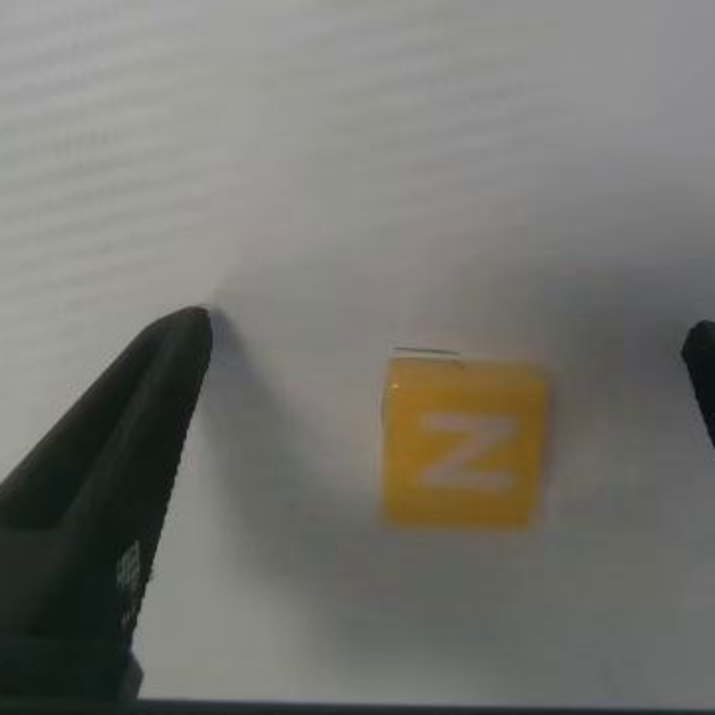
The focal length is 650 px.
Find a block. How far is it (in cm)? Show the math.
Pixel: (465, 408)
Endpoints: (462, 525), (467, 362)
Span in the image = sqrt((467 - 462)^2 + (525 - 362)^2) = 163 px
Physical span ≈ 3.1 cm
Depth = focal length * physical span / span in the image = 650 * 3.1 / 163 = 12.4 cm
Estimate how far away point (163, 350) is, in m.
0.108
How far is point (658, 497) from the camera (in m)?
0.139
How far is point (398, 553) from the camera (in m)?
0.143
